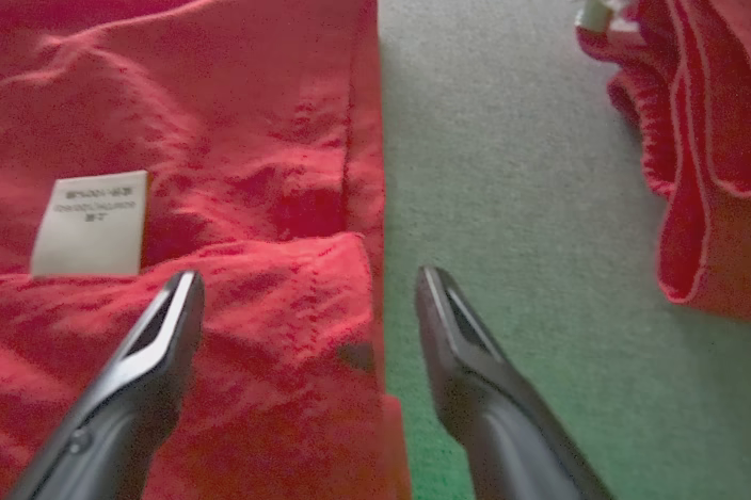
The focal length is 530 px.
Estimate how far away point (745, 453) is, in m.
0.12
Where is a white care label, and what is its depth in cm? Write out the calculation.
Location: (88, 242)
Endpoints: (41, 223), (145, 222)
Size in the image = √((145 - 41)² + (223 - 222)²) = 104 px
Actual size ≈ 2.8 cm
Depth = focal length × actual size / size in the image = 530 × 2.8 / 104 = 14.3 cm
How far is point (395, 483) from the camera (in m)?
0.10
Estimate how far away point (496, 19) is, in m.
0.23
